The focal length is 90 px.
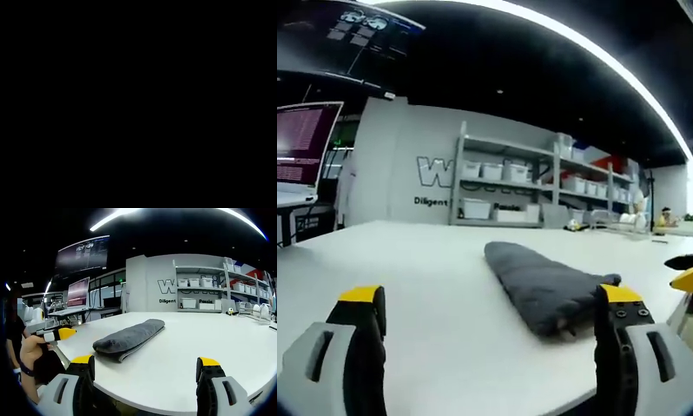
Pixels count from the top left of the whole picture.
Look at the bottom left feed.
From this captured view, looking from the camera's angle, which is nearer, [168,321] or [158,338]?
[158,338]

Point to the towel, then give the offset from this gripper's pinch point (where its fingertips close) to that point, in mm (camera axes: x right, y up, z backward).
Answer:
[130,338], offset (-50, -4, -118)

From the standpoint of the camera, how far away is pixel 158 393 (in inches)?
4.26

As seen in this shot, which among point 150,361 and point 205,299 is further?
point 205,299

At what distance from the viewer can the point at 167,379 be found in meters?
0.139

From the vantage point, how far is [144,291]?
2855 mm

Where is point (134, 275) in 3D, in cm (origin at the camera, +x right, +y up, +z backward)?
(-35.2, 141.0, -288.4)

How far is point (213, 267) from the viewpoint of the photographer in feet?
5.424

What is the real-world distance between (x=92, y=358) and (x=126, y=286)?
3.180m

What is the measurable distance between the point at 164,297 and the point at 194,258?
1.808 metres

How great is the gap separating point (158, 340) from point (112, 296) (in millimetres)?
4132

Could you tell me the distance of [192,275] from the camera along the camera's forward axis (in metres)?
2.392

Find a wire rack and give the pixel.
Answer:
(261, 314)

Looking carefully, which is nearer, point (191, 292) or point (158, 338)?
point (158, 338)

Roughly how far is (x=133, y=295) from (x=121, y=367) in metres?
2.960

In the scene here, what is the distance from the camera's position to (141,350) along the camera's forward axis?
0.264 meters

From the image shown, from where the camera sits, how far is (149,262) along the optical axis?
284.6 centimetres

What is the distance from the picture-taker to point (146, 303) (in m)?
2.961

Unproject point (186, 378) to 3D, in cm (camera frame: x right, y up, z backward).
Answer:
(8.3, -11.9, -13.3)
